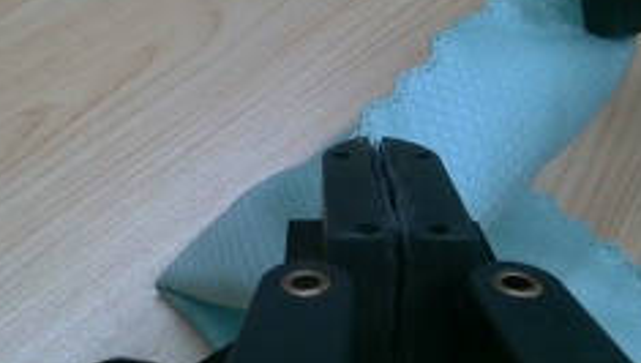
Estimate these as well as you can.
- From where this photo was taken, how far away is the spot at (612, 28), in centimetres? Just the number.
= 14.4
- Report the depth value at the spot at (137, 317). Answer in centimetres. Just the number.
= 16.8
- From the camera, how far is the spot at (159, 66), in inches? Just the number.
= 8.8
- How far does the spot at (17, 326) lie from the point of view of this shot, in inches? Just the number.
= 6.4
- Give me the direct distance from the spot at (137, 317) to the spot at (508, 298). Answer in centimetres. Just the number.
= 12.6
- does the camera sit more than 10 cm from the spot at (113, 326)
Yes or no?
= Yes.
